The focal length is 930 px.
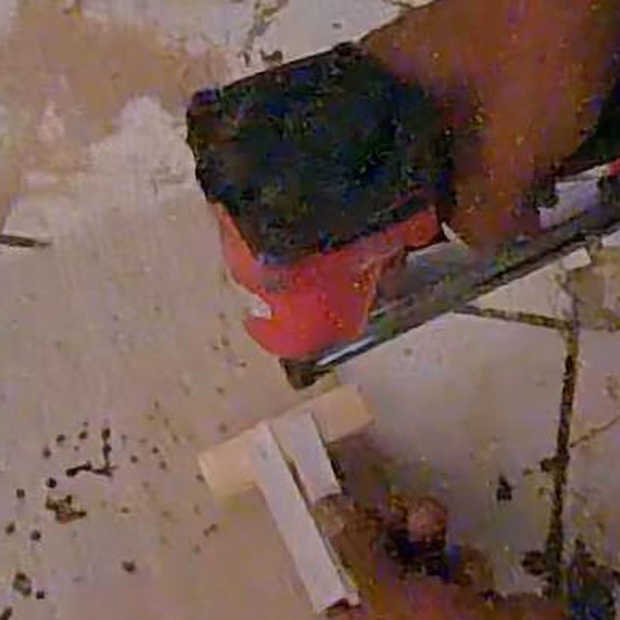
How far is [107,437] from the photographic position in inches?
17.64

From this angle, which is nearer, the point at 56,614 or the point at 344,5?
the point at 56,614

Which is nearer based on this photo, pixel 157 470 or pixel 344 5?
pixel 157 470

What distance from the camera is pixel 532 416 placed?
1.487 ft

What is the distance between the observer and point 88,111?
0.521 m

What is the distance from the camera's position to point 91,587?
431mm

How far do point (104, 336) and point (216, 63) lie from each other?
0.163 m

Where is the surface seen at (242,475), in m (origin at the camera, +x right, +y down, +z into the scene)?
(-0.029, 0.072, 0.428)

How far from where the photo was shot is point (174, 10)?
1.748 ft

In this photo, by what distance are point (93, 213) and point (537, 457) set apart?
0.258 meters

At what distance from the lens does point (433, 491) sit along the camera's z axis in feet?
1.452

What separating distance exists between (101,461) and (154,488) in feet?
0.092

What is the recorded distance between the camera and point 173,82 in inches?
20.43

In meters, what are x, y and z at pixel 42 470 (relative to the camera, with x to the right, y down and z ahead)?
(-0.117, 0.070, 0.446)

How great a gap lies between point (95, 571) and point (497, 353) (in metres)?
0.207

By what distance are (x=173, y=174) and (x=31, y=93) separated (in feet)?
0.315

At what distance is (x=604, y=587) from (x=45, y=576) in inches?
9.67

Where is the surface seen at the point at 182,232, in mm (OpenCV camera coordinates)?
(-64, -40, 489)

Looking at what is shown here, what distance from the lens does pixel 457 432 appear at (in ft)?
1.483

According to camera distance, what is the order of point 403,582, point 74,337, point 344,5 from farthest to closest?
point 344,5
point 74,337
point 403,582

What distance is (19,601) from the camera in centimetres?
43.3

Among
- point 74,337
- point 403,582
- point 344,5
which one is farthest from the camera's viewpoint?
point 344,5
